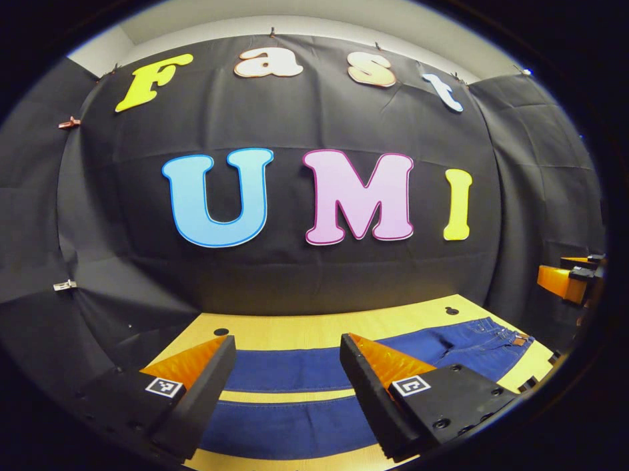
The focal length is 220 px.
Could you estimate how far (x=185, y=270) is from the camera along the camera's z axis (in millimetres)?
627

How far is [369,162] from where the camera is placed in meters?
0.585

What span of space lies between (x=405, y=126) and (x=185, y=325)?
1174 millimetres

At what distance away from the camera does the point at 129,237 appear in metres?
0.560

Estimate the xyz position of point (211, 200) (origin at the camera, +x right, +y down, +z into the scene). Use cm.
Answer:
(-29.7, -11.9, 56.0)

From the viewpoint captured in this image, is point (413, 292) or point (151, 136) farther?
point (413, 292)

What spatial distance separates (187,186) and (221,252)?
0.829 feet

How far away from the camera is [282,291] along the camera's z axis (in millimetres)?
666

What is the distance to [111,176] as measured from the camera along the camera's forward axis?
487mm

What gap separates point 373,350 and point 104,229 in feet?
3.107

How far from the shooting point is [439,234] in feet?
2.146

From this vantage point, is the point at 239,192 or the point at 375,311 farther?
the point at 375,311

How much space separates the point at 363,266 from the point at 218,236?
457 millimetres

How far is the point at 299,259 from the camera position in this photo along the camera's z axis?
25.16 inches

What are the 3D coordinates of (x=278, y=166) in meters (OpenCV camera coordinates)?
(-0.097, -0.220, 0.566)

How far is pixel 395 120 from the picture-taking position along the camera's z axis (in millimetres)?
553
